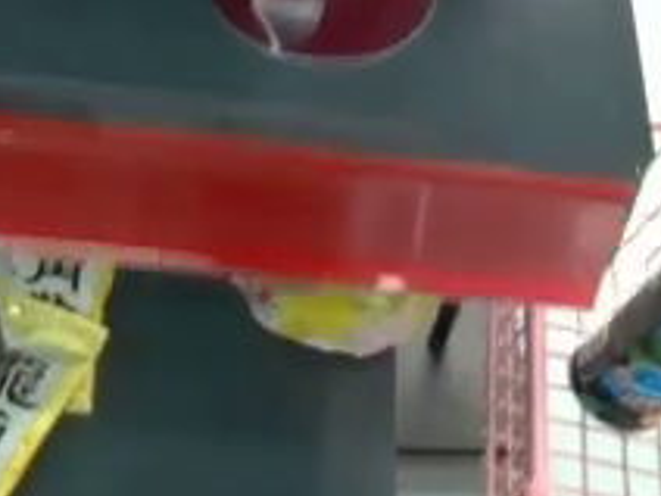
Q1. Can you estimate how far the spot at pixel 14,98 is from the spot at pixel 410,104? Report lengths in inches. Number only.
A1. 4.0

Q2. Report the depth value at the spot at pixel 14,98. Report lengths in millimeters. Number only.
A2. 264

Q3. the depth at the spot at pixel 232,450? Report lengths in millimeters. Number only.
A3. 662

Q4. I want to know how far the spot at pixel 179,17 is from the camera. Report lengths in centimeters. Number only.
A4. 28.7

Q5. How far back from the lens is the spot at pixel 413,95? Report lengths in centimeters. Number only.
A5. 28.0

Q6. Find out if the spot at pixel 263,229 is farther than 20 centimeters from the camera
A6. yep

